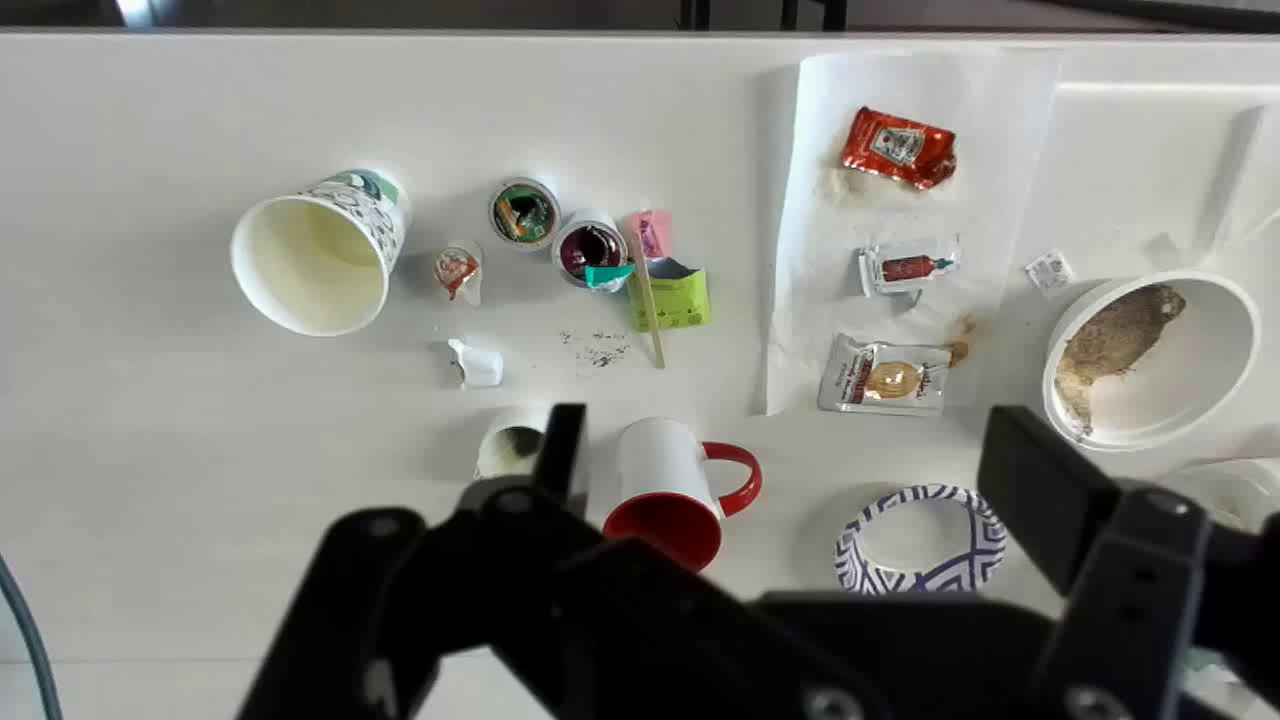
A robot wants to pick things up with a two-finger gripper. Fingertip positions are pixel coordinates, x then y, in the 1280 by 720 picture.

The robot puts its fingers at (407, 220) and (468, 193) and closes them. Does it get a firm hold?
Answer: No

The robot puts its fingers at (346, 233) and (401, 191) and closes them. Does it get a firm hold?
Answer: Yes

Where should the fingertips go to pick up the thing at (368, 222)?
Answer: [[306, 158], [416, 266]]

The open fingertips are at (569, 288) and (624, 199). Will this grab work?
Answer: Yes

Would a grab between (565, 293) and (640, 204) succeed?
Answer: Yes

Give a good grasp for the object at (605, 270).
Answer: [[536, 244], [650, 252]]

